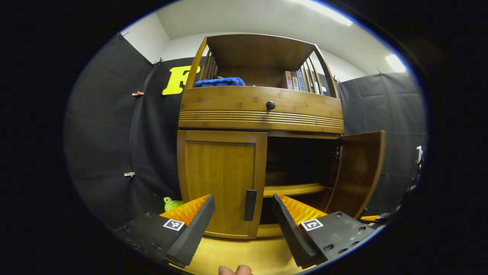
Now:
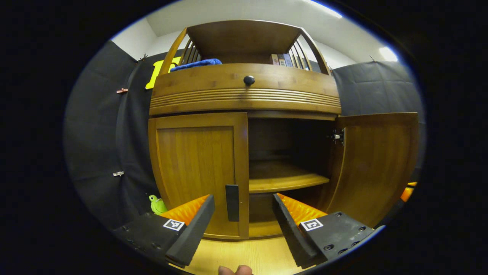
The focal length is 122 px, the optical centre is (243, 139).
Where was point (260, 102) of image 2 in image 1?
[278, 125]
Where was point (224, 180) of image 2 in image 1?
[244, 187]
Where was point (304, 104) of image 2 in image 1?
[313, 126]
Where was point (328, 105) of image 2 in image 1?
[333, 126]
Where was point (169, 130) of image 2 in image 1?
[198, 142]
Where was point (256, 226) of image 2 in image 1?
[264, 227]
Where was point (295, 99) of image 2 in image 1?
[306, 122]
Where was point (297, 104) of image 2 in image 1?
[307, 126]
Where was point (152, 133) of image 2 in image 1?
[181, 143]
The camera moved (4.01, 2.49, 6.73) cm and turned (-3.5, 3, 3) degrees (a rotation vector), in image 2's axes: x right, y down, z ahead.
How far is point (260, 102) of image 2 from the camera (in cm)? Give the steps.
Same point in image 1: (278, 125)
Lens distortion: too large to triangulate
Estimated depth ≈ 27.7 cm
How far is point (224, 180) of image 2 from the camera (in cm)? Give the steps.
Same point in image 1: (244, 187)
Lens distortion: too large to triangulate
Estimated depth ≈ 29.1 cm
